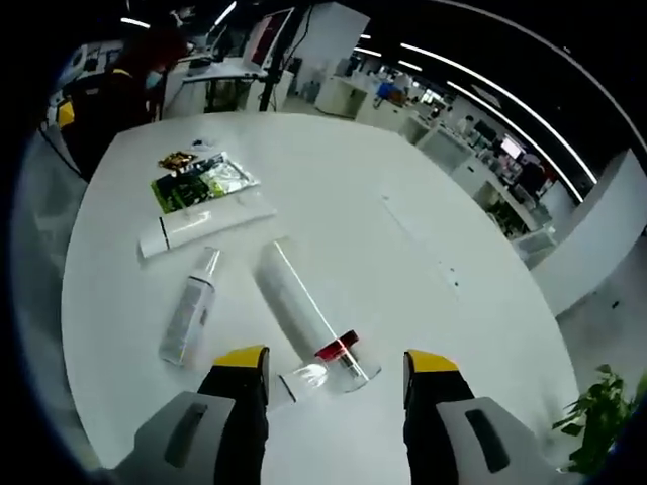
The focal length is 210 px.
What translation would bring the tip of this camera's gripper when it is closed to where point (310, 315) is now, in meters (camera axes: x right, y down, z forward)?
(-0.033, 0.001, 0.059)

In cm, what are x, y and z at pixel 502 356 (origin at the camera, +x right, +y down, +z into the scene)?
(32.5, 20.0, 28.4)

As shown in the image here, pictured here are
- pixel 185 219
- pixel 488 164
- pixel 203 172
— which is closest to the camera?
pixel 185 219

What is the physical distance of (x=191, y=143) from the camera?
339mm

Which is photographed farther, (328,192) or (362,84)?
(362,84)

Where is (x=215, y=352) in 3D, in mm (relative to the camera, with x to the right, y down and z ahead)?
(-111, 92, 162)

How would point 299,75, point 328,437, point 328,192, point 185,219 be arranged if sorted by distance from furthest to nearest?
point 299,75 > point 328,192 > point 185,219 > point 328,437

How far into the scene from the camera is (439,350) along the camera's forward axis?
0.251m

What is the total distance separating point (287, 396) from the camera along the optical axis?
0.457 ft

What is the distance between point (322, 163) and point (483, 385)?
1.738ft

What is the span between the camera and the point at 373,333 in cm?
23.5

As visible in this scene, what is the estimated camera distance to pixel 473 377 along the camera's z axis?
9.35 inches

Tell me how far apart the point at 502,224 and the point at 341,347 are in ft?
10.640

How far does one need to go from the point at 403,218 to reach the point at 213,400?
16.68 inches

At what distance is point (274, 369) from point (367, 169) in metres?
0.476

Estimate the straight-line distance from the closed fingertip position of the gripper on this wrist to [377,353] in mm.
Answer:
115

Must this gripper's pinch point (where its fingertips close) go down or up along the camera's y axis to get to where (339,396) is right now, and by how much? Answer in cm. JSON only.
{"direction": "down", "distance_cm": 8.6}

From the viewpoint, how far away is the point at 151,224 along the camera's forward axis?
177 millimetres

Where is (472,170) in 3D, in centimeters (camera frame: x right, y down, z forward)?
(135.5, -81.7, 168.8)

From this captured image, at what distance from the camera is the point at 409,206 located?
1.508ft

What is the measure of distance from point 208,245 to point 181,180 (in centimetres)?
14.8

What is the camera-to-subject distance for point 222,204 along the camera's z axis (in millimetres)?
244

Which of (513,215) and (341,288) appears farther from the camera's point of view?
(513,215)

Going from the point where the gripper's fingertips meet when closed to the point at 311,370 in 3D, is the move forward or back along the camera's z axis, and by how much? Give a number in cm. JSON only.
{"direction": "forward", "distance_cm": 3.9}

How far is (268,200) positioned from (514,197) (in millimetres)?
2909

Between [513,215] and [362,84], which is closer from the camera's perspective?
[513,215]

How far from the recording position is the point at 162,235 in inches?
7.04
